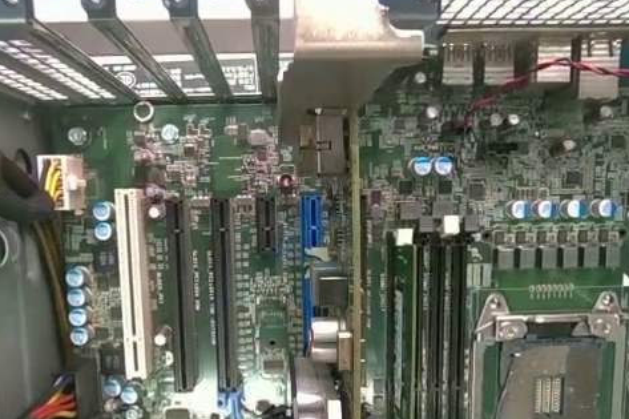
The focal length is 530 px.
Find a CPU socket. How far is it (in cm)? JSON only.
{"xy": [547, 369], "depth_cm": 25.3}
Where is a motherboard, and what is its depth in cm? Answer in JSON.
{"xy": [531, 222], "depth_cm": 24.6}
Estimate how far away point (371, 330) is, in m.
0.250
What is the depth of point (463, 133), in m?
0.239
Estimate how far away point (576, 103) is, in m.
0.240
